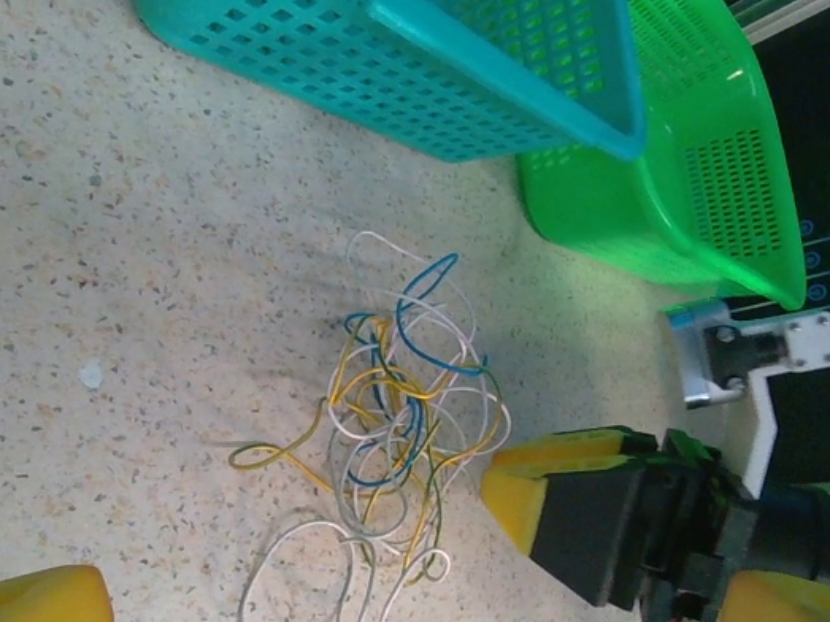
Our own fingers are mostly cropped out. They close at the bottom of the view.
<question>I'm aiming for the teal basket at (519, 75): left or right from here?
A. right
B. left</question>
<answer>A. right</answer>
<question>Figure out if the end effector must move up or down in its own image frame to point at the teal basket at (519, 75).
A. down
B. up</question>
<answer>B. up</answer>
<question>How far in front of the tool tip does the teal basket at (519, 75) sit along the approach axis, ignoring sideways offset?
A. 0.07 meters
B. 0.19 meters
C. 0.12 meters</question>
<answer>B. 0.19 meters</answer>
